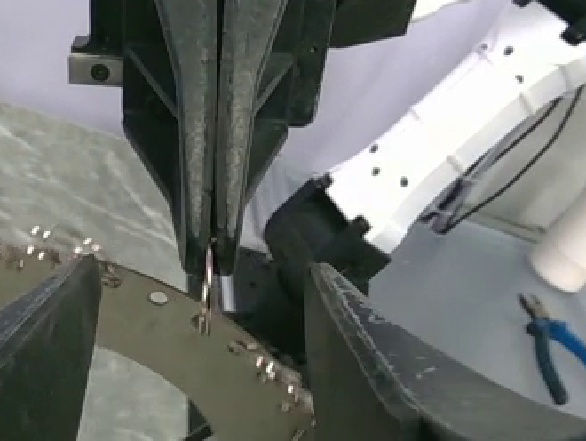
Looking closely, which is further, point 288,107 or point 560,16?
point 560,16

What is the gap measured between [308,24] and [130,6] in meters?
0.052

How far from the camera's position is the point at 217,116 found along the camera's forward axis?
6.20 inches

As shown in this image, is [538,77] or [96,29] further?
[538,77]

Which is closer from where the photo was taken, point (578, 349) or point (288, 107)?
point (288, 107)

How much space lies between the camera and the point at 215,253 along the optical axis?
15.4 cm

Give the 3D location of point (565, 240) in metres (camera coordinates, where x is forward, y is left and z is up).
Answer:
(0.892, -0.334, -0.024)

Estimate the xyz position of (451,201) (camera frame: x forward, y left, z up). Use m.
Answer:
(0.874, -0.193, 0.024)

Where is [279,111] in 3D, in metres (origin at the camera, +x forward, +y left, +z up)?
(0.211, 0.004, 0.033)

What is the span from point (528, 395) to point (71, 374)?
66.7 cm

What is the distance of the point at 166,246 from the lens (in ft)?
2.084

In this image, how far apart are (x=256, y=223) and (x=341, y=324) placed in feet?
2.026

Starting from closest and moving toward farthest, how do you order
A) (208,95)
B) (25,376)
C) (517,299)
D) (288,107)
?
(25,376)
(208,95)
(288,107)
(517,299)

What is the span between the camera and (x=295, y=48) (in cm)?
20.5

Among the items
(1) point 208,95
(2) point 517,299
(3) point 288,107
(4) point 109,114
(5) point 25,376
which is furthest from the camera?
(2) point 517,299

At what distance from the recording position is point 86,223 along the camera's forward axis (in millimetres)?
607

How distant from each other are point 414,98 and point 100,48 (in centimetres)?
65.3

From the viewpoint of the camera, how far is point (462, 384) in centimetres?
8.6

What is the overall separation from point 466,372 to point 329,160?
774 millimetres

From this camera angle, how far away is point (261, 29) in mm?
162

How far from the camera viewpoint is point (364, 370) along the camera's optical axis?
0.295 ft

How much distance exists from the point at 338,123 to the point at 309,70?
62.4 cm

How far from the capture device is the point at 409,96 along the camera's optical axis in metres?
0.821
